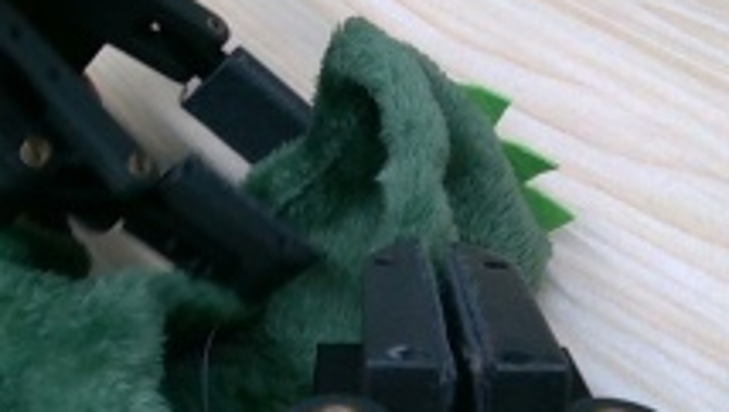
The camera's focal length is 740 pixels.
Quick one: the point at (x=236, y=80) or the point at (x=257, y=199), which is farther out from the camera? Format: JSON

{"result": "point at (x=236, y=80)"}

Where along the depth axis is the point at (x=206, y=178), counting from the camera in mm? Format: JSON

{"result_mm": 153}

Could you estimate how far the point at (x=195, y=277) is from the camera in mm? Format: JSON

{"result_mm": 162}

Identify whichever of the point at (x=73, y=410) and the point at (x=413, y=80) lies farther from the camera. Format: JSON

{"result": "point at (x=413, y=80)"}

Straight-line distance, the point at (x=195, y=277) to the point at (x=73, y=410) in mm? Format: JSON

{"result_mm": 50}

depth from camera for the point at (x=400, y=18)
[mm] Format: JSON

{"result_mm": 268}

